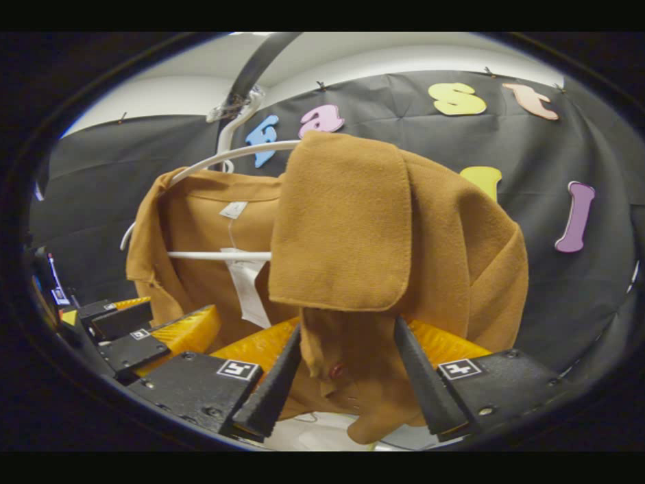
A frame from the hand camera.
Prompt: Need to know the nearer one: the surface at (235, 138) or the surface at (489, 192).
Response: the surface at (489, 192)

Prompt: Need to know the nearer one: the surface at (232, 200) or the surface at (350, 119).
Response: the surface at (232, 200)

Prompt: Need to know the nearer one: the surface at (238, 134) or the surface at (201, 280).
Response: the surface at (201, 280)

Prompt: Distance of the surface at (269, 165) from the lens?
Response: approx. 29.7 in

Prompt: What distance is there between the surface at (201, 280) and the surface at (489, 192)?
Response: approx. 23.8 in

